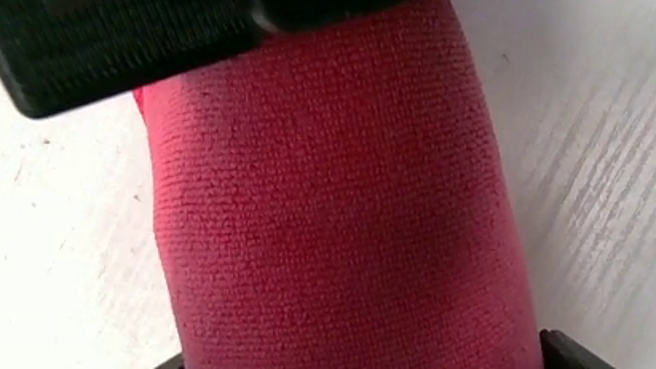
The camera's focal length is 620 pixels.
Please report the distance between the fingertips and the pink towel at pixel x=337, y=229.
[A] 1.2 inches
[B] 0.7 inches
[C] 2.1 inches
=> [C] 2.1 inches
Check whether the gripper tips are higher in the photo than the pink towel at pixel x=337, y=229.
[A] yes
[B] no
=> [B] no
